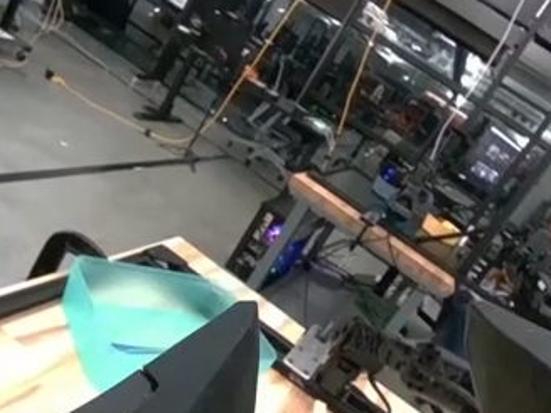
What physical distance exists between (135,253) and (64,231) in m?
0.126

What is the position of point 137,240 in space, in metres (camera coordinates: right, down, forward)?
(-0.691, 0.173, 2.800)

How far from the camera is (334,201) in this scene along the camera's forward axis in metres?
2.057

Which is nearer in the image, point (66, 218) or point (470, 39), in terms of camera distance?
point (66, 218)

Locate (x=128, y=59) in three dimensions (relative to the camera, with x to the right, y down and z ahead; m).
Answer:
(-1.377, -1.381, 5.330)

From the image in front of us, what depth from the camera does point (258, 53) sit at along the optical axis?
4386 mm

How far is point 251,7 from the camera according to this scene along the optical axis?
4.469 m

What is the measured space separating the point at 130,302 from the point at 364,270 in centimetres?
271.4

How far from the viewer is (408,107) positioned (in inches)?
172.47

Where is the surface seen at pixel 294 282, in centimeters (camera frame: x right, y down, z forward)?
(10.3, 41.1, 293.3)

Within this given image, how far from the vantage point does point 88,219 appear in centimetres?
271.5

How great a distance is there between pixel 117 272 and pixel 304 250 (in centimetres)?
225.1

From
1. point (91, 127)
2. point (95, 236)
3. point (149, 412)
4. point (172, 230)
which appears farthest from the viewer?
point (91, 127)

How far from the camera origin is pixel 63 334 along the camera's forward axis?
65.6 centimetres

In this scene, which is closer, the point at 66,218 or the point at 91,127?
the point at 66,218

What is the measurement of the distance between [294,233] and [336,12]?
2.737m

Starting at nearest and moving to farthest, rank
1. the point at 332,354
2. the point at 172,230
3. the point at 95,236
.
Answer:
the point at 332,354 < the point at 95,236 < the point at 172,230

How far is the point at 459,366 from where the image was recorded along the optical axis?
552 millimetres

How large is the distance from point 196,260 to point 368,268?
2484 mm

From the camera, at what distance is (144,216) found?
10.099ft

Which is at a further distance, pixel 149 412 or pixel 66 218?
pixel 66 218

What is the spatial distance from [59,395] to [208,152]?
4384 mm

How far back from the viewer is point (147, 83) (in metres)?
5.449
